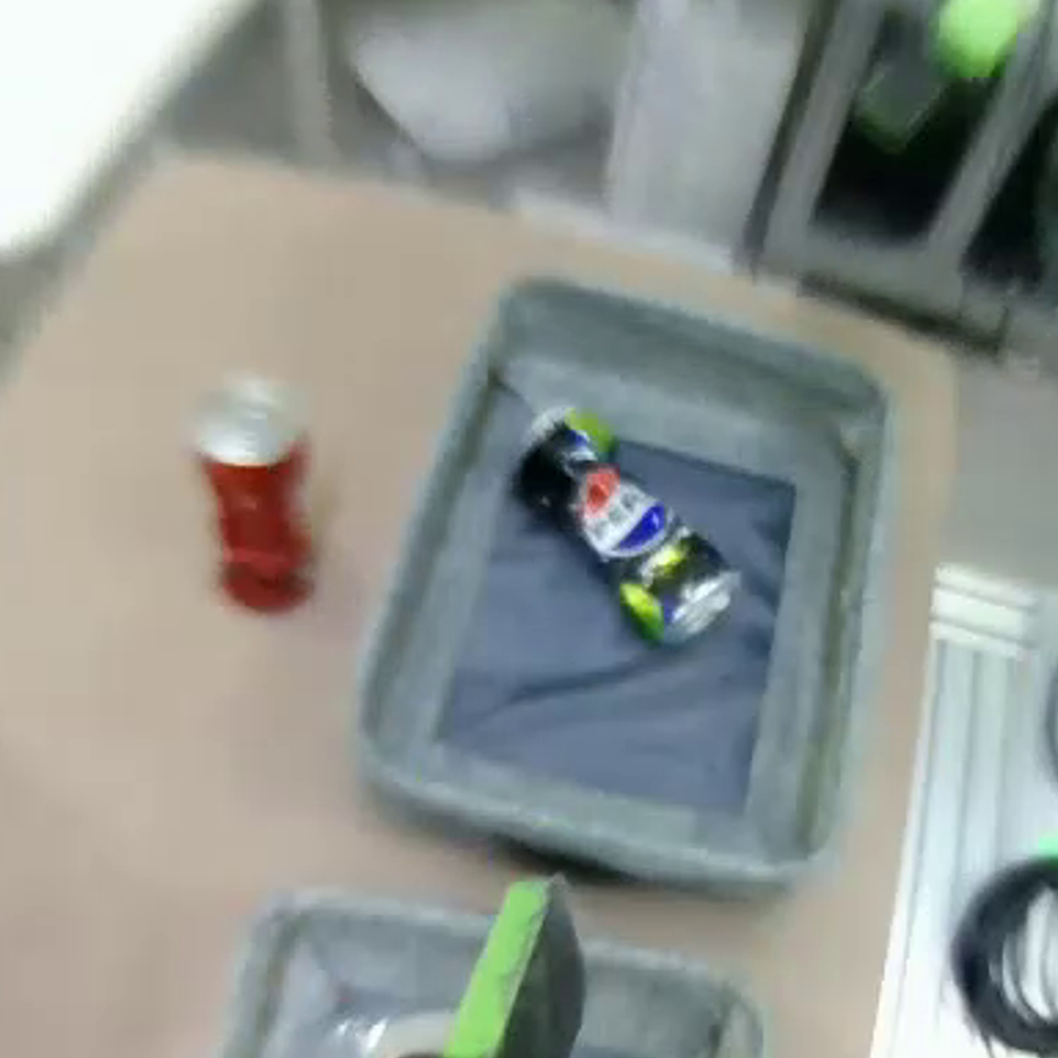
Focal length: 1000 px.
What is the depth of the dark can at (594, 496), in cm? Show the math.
Actual span: about 13.8 cm
Opposite edges: (532, 426), (708, 623)
Apparent span = sqrt((708 - 532)^2 + (623 - 426)^2) = 264 px
Distance from the camera = focal length * actual span / apparent span = 1000 * 13.8 / 264 = 52.3 cm
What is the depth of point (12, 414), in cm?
52.3
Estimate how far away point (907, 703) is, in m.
0.552
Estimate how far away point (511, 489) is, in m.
0.548
